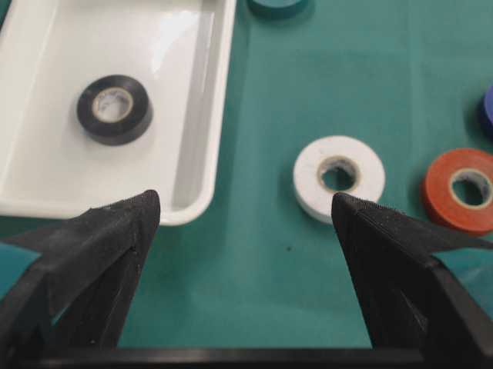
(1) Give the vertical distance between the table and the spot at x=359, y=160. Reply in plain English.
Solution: It's 0.7 inches up.
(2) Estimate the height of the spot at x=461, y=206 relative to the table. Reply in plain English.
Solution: It's 0.7 inches up.
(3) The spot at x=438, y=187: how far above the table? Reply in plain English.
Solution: It's 0.7 inches up.
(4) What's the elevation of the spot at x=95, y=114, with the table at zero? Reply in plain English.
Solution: Its height is 0.9 inches.
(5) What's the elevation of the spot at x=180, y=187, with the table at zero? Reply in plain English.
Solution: Its height is 0.0 inches.
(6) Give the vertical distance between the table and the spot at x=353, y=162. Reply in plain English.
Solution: It's 0.7 inches up.
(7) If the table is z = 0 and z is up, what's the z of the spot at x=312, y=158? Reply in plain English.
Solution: Its height is 0.7 inches.
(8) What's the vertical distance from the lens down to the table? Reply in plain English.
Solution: The camera is at 16.1 inches.
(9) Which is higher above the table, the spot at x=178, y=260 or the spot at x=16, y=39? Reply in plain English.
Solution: It's the spot at x=16, y=39.
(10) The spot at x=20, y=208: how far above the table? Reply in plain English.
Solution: Its height is 1.5 inches.
